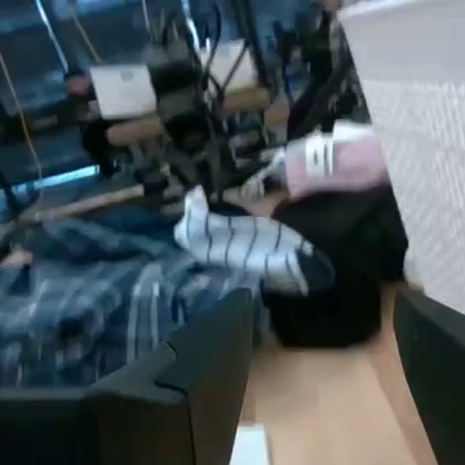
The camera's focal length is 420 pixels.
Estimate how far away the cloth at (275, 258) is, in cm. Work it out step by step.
Physical size ≈ 14.5 cm
Endpoints: (183, 217), (331, 283)
Size in pixels = √((331 - 183)² + (283 - 217)²) = 162 px
Depth = focal length × physical size / size in pixels = 420 × 14.5 / 162 = 37.6 cm
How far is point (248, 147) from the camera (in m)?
0.63
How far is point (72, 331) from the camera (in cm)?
28.0
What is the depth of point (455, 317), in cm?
8.7
